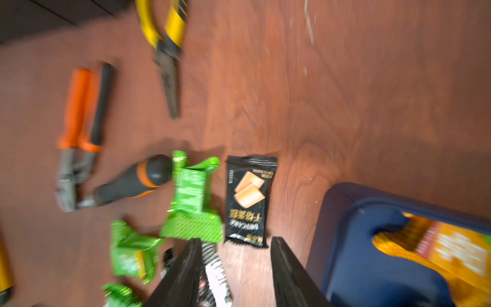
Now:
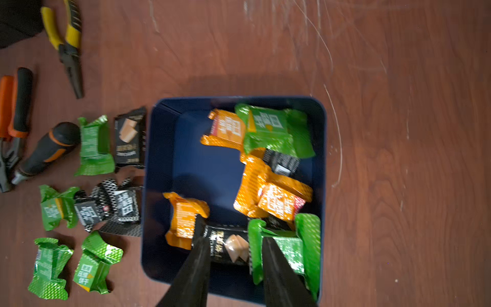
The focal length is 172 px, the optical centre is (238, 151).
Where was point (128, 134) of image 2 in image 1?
[249, 196]
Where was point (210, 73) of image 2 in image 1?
[403, 131]
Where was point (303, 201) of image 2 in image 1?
out of view
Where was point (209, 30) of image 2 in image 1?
[415, 56]
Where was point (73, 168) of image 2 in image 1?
[155, 210]
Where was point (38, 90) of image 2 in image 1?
[119, 93]
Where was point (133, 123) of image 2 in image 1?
[259, 181]
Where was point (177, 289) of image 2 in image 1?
on the gripper
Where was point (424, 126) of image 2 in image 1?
out of view
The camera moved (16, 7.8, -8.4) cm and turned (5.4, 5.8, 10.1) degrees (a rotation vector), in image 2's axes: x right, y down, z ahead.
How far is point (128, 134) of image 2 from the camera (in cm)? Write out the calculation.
Same point in image 1: (249, 196)
Lens distortion: small
With the camera's turn undone = (249, 196) rotated by (-5.4, -5.8, -10.1) degrees = (241, 212)
Disparity in x = 241 - 128 = 113 px
Pixels from centre = 241 - 238 = 3 px
Depth = (focal length * move right - pixels from centre * move ahead) / disparity = (172 * 16 - 3 * (-8.4)) / 113 = (2752 - (-25.2)) / 113 = 2777.2 / 113 = 24.6 cm
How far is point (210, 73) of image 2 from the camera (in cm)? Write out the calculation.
Same point in image 1: (403, 131)
Lens distortion: small, but non-square pixels can throw off triangulation
Depth ~ 24.3 cm
